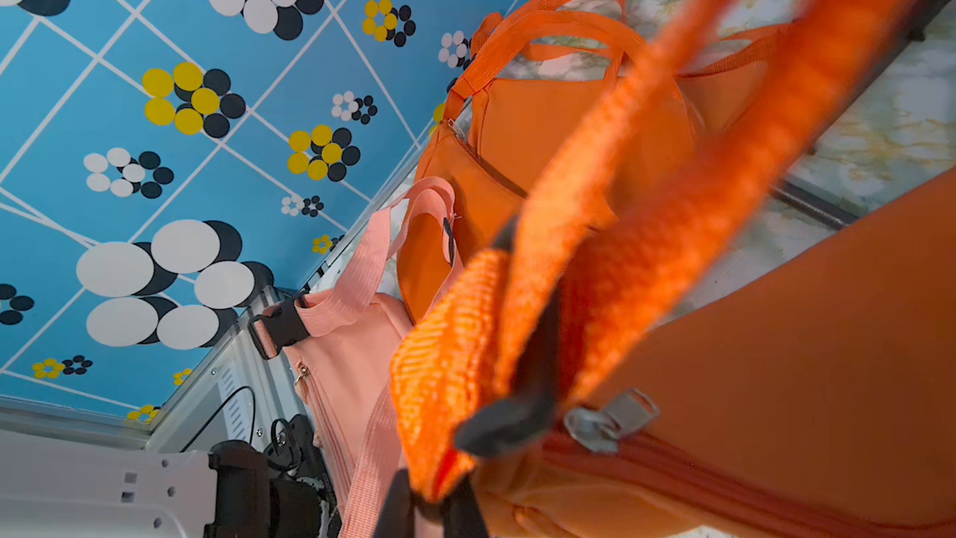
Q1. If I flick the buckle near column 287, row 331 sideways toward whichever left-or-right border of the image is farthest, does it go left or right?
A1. right

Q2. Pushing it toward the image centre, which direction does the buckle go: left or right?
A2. right

